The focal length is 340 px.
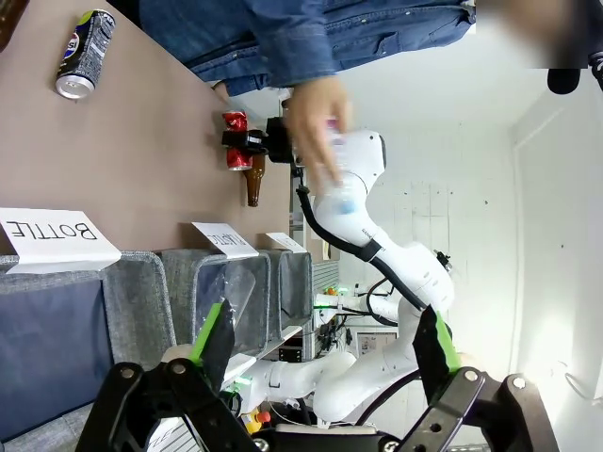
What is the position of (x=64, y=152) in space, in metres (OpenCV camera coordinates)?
(-0.295, -0.098, 0.345)

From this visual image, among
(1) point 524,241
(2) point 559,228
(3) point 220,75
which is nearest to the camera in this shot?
(3) point 220,75

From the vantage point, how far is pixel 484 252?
3.102 meters

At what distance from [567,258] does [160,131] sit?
8.883 feet

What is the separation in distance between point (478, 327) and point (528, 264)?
81.8 centimetres

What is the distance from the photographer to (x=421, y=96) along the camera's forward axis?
108.30 inches

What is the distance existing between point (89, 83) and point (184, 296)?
0.318m

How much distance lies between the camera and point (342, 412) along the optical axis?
0.835 m

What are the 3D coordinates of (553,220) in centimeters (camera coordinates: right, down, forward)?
(205.1, -8.3, 224.7)

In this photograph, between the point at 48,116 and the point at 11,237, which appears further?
the point at 48,116

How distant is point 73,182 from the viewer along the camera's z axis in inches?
14.31

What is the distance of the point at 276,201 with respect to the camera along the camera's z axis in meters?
1.063

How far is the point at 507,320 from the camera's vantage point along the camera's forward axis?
2.910 meters

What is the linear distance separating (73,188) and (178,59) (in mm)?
388

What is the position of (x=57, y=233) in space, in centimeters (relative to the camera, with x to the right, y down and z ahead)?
(-25.6, 0.2, 29.5)

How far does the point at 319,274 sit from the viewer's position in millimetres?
2240

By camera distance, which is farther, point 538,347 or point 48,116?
point 538,347

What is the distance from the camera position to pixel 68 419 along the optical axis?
303 mm

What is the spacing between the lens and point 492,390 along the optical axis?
0.090m

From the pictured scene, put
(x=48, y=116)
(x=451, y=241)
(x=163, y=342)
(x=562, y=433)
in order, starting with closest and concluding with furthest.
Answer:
(x=48, y=116) → (x=163, y=342) → (x=562, y=433) → (x=451, y=241)

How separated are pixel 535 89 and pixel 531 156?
67.3 centimetres

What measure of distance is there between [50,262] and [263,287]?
0.518 metres

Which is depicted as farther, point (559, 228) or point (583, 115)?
point (559, 228)
